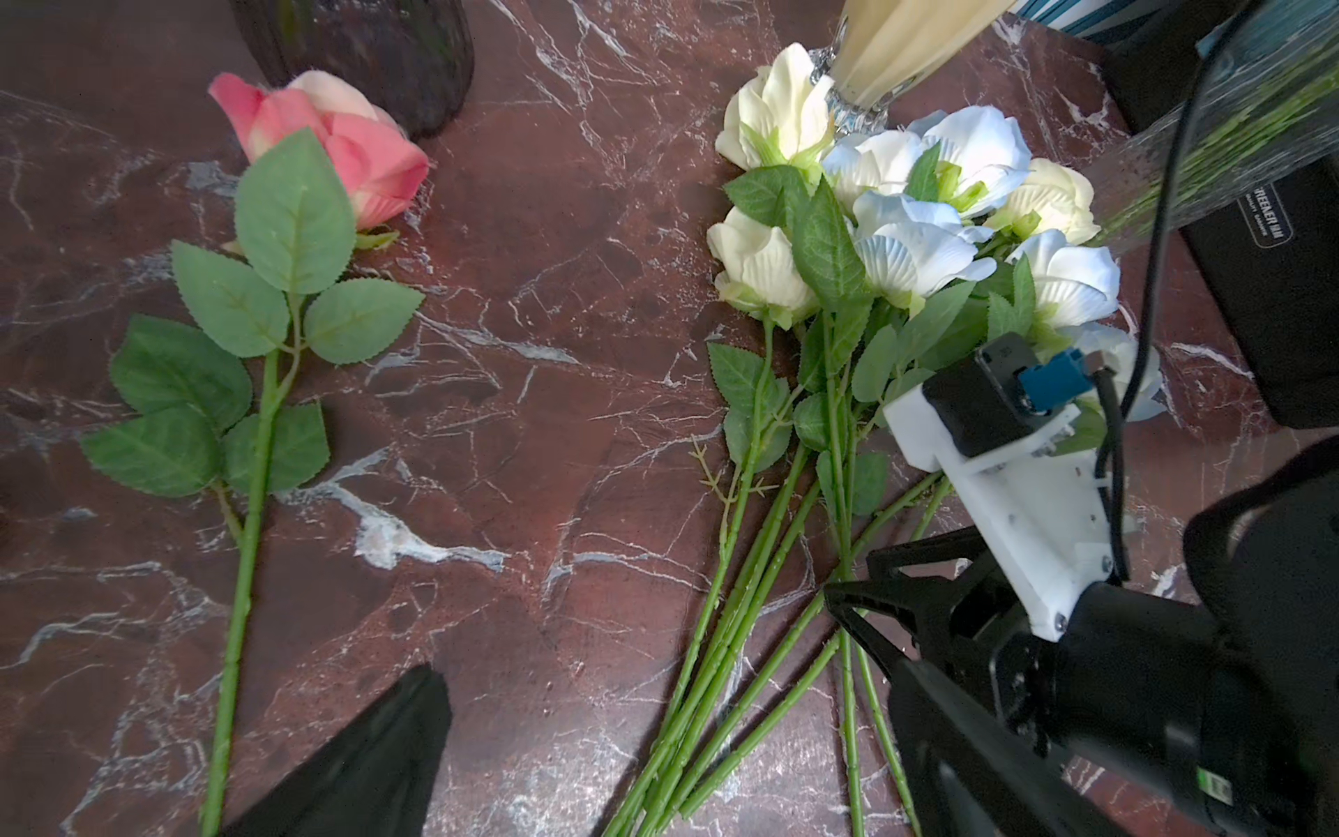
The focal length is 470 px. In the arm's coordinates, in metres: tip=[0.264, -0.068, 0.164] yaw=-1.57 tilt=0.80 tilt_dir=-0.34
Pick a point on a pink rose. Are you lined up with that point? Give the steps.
Pink rose: at (379, 161)
Going straight down, the gripper lands at: (568, 606)
Offset right in the picture ≈ -0.100 m
Offset up in the picture ≈ 0.181 m
Picture right, in the arm's axes = (cos(yaw), sin(yaw)) = (cos(-1.57), sin(-1.57)) = (0.001, -1.000)
Picture up, in the arm's axes = (-sin(yaw), cos(yaw)) = (1.000, 0.001)
Move = offset right · picture right + offset up · picture up = -0.100 · (0.001, -1.000) + 0.181 · (1.000, 0.001) = (0.181, 0.100) m
Goal = tip + move = (0.264, -0.068) + (0.181, 0.100) = (0.445, 0.032) m
Distance to move = √(0.181² + 0.100²) = 0.207 m
Lined up (within 0.02 m)? 0.207 ≥ 0.02, so no
